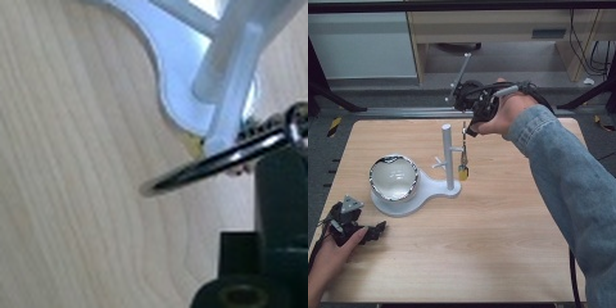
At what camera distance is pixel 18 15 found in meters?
0.369

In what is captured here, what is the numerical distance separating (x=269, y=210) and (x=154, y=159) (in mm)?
278

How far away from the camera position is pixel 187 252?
0.362m

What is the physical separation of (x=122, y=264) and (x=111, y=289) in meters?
0.016

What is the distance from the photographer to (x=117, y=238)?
0.363 metres

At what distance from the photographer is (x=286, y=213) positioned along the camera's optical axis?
87 mm

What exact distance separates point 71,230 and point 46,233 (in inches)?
0.55

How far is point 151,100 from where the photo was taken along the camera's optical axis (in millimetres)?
367

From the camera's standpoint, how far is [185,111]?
1.162 feet

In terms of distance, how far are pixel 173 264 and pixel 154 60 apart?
0.120m

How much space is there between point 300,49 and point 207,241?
130mm

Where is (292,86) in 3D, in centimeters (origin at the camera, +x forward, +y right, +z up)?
(36.8, 8.5, 4.1)

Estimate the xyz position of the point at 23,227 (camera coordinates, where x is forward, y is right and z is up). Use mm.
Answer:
(362, -71, -41)

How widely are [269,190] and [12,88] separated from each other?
11.51 inches

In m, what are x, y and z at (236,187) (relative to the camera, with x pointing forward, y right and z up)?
(0.365, 0.050, -0.020)

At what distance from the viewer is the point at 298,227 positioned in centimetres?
8.2

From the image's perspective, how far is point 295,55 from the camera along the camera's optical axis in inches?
14.52

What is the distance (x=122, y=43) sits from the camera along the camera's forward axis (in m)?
0.368
